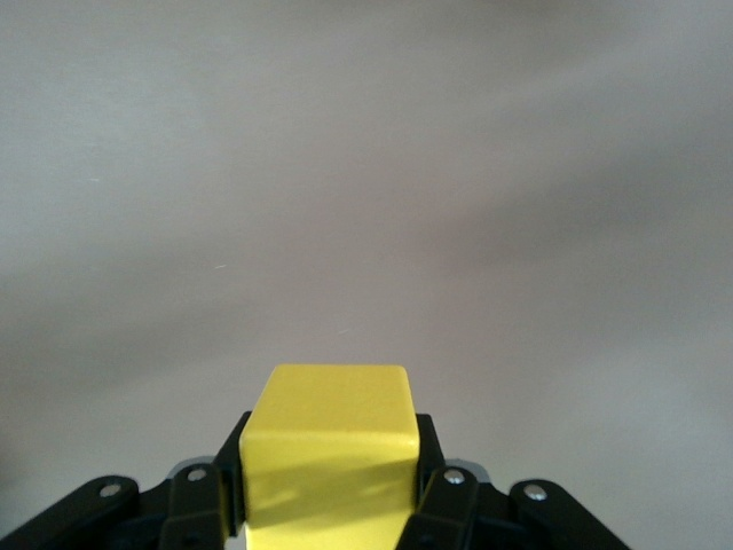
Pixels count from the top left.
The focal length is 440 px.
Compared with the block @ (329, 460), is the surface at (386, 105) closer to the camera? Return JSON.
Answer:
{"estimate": false}
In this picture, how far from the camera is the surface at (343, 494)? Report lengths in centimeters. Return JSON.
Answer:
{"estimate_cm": 13.3}
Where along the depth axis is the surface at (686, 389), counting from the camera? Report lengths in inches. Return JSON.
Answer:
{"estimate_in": 22.2}
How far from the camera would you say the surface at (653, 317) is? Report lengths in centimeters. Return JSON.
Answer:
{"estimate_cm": 52.1}
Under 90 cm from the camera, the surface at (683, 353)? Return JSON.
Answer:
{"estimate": true}
